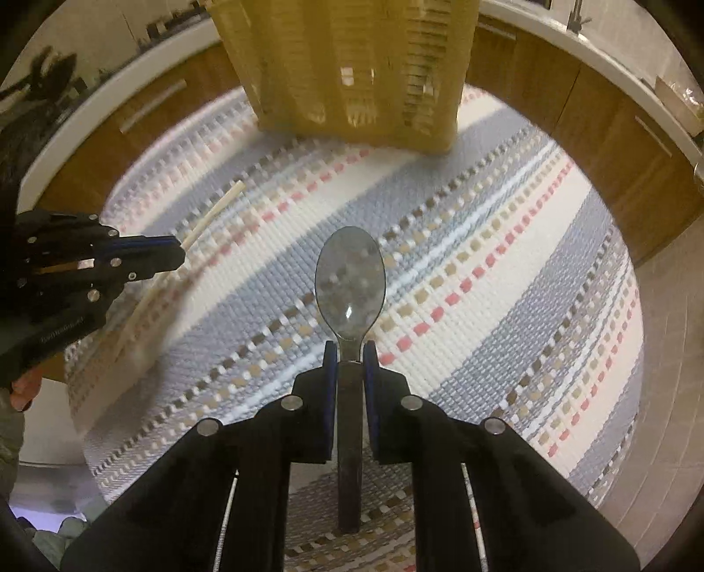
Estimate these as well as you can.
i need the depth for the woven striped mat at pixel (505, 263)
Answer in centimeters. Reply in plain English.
The woven striped mat at pixel (505, 263) has a depth from the camera of 16 cm.
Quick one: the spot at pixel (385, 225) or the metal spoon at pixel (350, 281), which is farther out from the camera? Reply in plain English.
Looking at the metal spoon at pixel (350, 281) and the spot at pixel (385, 225), the one further back is the spot at pixel (385, 225).
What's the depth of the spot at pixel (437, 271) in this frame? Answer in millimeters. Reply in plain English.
The estimated depth of the spot at pixel (437, 271) from the camera is 161 mm.
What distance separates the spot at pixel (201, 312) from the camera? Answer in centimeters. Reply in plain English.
The camera sees the spot at pixel (201, 312) at a depth of 17 cm.
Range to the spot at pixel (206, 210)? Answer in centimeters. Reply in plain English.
The estimated depth of the spot at pixel (206, 210) from the camera is 20 cm.
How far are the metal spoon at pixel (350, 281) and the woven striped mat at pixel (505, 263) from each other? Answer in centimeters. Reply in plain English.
The actual distance between the metal spoon at pixel (350, 281) and the woven striped mat at pixel (505, 263) is close to 10 cm.
